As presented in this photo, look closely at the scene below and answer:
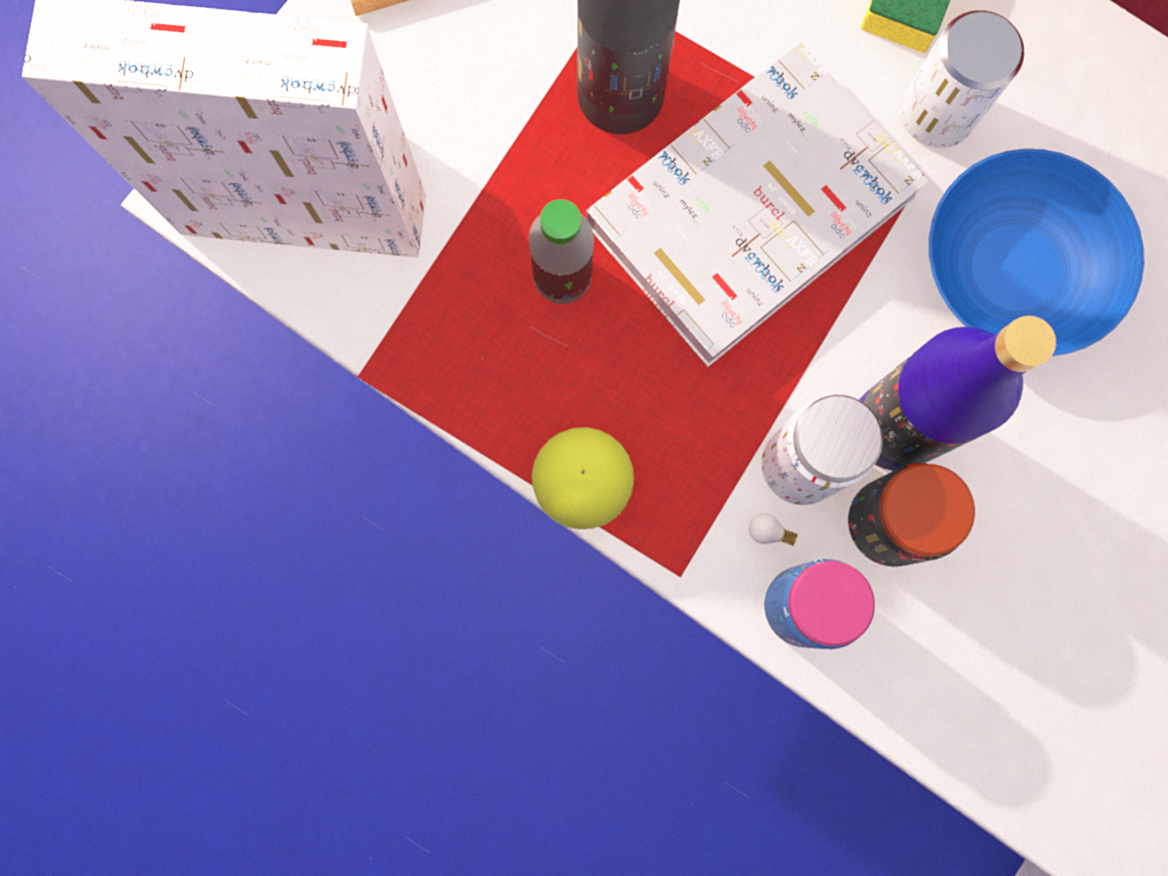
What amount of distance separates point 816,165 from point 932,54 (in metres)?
0.123

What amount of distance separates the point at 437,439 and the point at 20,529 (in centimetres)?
62.9

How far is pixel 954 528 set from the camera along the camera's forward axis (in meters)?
0.884

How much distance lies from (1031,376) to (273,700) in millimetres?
1191

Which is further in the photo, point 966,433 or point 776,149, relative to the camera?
point 776,149

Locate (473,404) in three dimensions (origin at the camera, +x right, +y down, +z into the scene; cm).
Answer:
(-9.2, -2.8, 100.7)

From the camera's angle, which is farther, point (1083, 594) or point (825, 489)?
point (1083, 594)

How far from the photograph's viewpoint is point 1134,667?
978 millimetres

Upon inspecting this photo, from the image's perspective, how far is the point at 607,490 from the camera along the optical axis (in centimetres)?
92.7

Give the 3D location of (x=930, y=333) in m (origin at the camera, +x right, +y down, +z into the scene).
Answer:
(0.292, -0.088, 1.021)

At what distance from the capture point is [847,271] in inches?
40.46

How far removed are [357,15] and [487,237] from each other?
0.228 metres

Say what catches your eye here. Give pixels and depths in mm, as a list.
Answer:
- jar (911, 515): 885 mm

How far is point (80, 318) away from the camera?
72.55 inches

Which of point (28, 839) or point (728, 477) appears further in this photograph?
point (28, 839)

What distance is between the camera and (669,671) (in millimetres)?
1766

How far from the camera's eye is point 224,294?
1850 millimetres

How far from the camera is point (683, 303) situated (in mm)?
985
